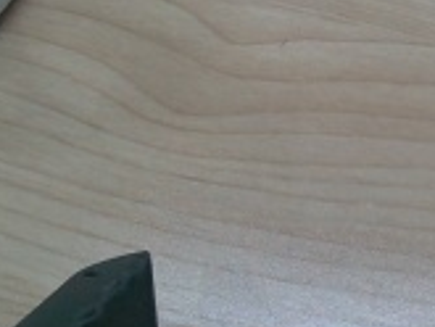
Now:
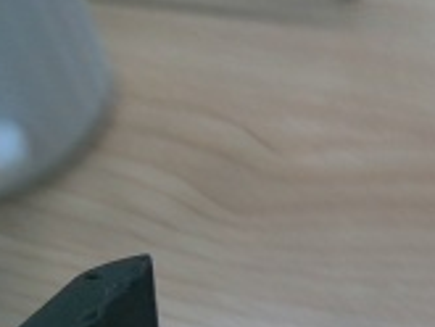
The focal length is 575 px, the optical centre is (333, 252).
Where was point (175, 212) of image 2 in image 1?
[102, 109]
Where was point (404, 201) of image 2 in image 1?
[381, 107]
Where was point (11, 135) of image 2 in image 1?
out of view
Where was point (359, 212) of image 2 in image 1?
[327, 117]
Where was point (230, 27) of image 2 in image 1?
out of view
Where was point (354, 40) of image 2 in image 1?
out of view
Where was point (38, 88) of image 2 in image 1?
out of view
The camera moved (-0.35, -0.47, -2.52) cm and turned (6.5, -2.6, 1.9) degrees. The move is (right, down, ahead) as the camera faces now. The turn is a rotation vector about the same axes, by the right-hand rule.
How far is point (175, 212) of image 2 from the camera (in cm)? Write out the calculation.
Match in image 1: (102, 109)
Lens distortion: small
Without the rotation = (102, 109) rotated by (-6.5, 2.6, -1.9) degrees = (133, 185)
Disparity in x = 133 - 175 = -42 px
Pixels from centre = 133 - 333 = -200 px
Depth = (focal length * move right - pixels from centre * move ahead) / disparity = (575 * (-0.35) - (-200) * (-2.52)) / (-42) = (-201.25 - 504) / (-42) = -705.25 / (-42) = 16.8 cm
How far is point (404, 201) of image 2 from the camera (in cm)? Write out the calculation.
Match in image 1: (381, 107)
Lens distortion: small
Without the rotation = (381, 107) rotated by (-6.5, 2.6, -1.9) degrees = (402, 172)
Disparity in y = 172 - 201 = -29 px
Pixels from centre = 172 - 252 = -80 px
Depth = (focal length * move down - pixels from centre * move ahead) / disparity = (575 * (-0.47) - (-80) * (-2.52)) / (-29) = (-270.25 - 201.6) / (-29) = -471.85 / (-29) = 16.3 cm
